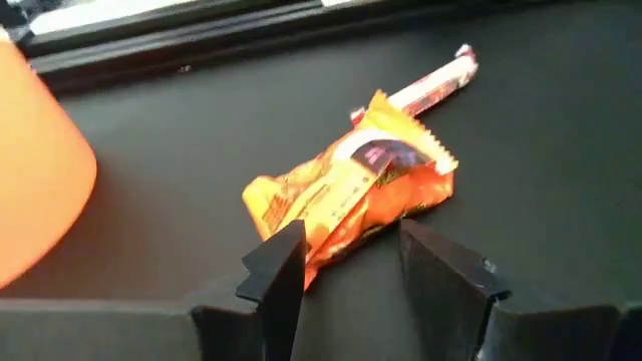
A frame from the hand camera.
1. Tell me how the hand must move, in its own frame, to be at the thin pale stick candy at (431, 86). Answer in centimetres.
4.3 centimetres right, 4.6 centimetres up and 7.0 centimetres forward.
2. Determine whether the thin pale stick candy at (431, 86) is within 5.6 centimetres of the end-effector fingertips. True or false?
false
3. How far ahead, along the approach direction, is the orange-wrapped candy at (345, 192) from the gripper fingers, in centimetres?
1.1 centimetres forward.
